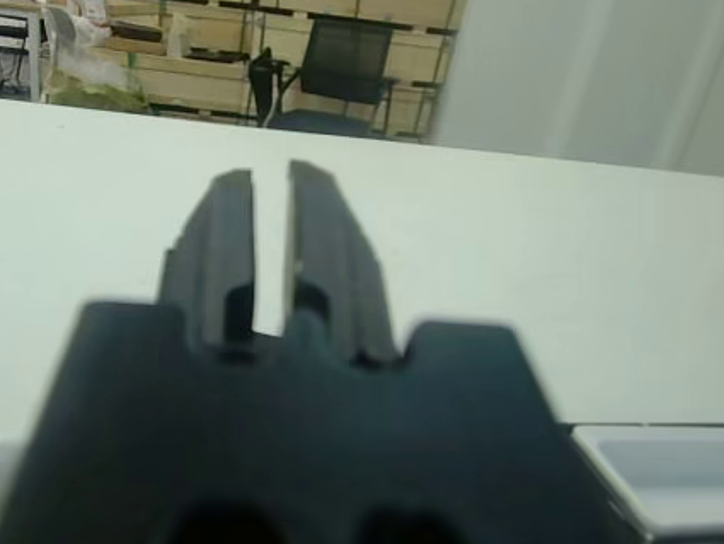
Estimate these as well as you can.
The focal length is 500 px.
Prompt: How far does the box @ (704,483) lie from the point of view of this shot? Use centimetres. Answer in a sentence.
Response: Looking through the camera, the box @ (704,483) is about 22.2 cm away.

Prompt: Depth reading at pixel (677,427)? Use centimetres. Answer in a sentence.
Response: The photo places pixel (677,427) at a depth of 22.0 cm.

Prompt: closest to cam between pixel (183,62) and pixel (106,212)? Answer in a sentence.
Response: Looking at pixel (183,62) and pixel (106,212), the camera sits closer to pixel (106,212).

